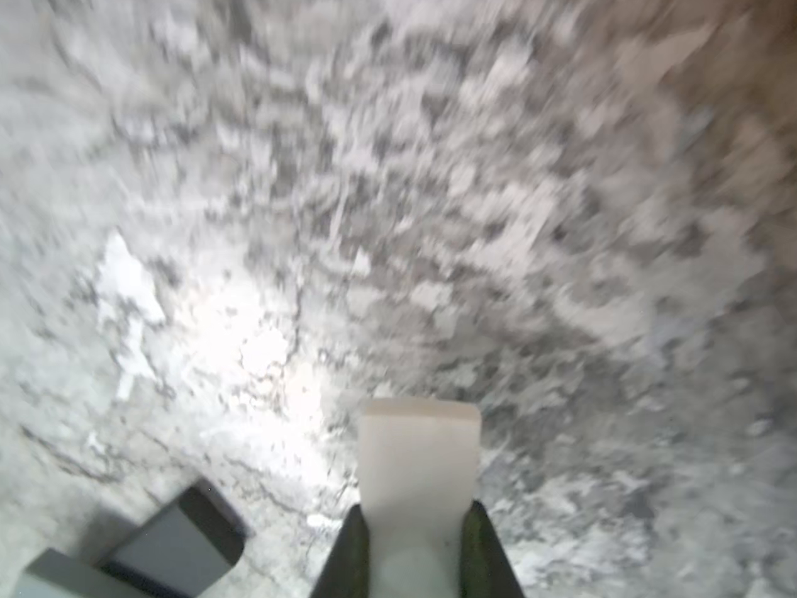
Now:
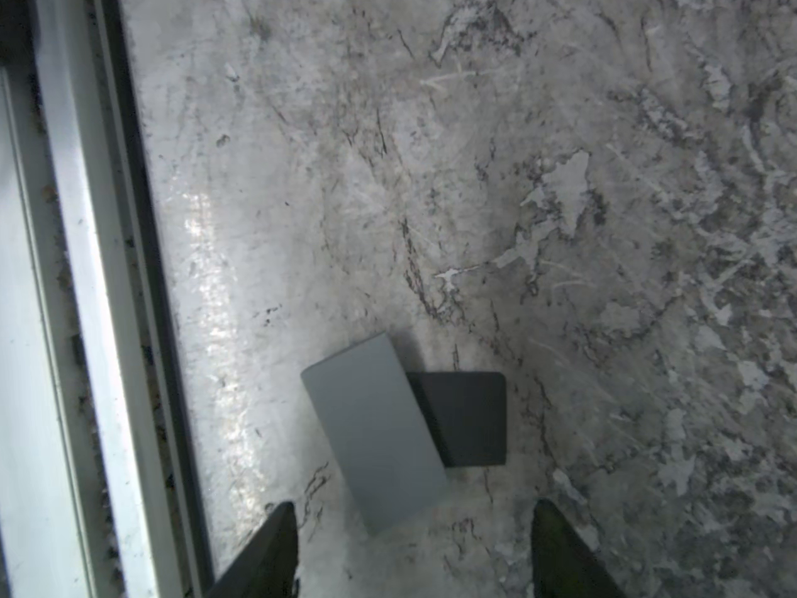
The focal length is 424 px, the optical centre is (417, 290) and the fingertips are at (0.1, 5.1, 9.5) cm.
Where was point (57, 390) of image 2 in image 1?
out of view
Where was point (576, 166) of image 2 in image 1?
[116, 253]
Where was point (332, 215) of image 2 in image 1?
out of view
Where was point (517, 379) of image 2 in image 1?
[216, 474]
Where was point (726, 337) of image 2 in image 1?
[380, 281]
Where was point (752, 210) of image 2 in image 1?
[314, 134]
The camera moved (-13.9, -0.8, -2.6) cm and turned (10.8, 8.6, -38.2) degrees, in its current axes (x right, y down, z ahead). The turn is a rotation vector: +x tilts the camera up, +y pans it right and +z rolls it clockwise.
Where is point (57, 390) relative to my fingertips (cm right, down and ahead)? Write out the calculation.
In image 1: out of view, so can't triangulate
Depth by eye: about 12.3 cm
Right of the camera: about -10.5 cm
Down from the camera: about 2.7 cm
From the fingertips = (right, down, depth) - fingertips = (-10.5, 2.7, 12.3) - (0.1, 5.1, 9.5) = (-10.6, -2.4, 2.8) cm
Is that point where the fingertips would close? no
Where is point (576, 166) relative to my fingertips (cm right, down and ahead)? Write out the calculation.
In image 1: (116, 253)
Lens distortion: small
Without the rotation = (116, 253) rotated by (-10.8, -8.6, 38.2) degrees = (101, 115)
Parallax in x = 101 - 576 = -475 px
Pixels from centre = 101 - 417 = -316 px
Depth = (focal length * move right - pixels from centre * move ahead) / parallax = (424 * (-13.9) - (-316) * (-2.6)) / (-475) = (-5893.6 - 821.6) / (-475) = -6715.2 / (-475) = 14.1 cm
Right of the camera: about 5.3 cm
Down from the camera: about -3.8 cm
From the fingertips = (right, down, depth) - fingertips = (5.3, -3.8, 14.1) - (0.1, 5.1, 9.5) = (5.2, -8.9, 4.6) cm
Is that point where the fingertips would close? no
